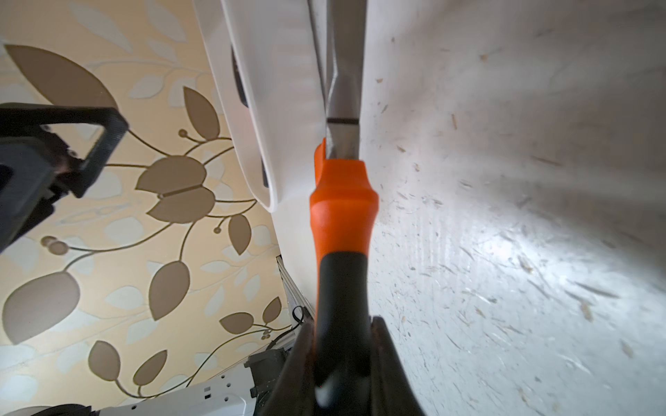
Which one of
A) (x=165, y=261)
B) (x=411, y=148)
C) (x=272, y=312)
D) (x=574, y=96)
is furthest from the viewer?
(x=272, y=312)

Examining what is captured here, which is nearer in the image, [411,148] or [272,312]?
[411,148]

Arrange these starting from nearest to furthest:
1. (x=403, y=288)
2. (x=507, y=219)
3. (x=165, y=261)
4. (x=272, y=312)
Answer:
1. (x=507, y=219)
2. (x=403, y=288)
3. (x=165, y=261)
4. (x=272, y=312)

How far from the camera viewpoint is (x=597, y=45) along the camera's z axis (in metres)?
0.06

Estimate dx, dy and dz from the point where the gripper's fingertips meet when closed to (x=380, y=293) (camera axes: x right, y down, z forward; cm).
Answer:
(3.7, 2.5, 11.5)

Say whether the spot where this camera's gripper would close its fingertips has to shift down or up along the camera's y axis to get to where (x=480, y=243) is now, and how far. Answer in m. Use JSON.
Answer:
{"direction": "up", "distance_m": 0.033}

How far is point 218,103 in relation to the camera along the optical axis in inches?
21.80

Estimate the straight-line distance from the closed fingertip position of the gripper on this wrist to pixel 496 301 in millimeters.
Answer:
79

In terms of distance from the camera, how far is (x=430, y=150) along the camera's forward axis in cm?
11.9

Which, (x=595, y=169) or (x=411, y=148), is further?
(x=411, y=148)

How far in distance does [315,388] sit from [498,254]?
0.305 ft

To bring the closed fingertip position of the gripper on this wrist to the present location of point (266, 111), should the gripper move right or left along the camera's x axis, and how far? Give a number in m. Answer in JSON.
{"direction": "left", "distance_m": 0.051}

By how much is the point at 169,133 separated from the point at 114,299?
38.8cm

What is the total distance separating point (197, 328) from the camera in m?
0.66

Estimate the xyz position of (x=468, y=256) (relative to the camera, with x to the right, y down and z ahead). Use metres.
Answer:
(0.067, 0.025, 0.119)

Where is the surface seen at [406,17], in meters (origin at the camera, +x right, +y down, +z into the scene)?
(0.031, -0.081, 0.108)

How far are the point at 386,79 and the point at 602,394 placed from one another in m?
0.16

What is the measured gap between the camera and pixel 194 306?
644 mm

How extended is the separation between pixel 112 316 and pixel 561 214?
82.1cm

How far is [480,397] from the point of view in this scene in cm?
14.3

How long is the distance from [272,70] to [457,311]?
18.9cm

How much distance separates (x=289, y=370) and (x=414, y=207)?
104 millimetres

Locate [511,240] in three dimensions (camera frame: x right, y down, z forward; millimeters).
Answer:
(74, 15, 99)

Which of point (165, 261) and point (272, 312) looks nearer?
point (165, 261)

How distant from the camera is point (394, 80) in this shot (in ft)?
0.41

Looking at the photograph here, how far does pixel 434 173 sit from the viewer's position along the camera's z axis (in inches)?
4.79

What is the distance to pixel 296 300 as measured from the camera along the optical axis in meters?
0.59
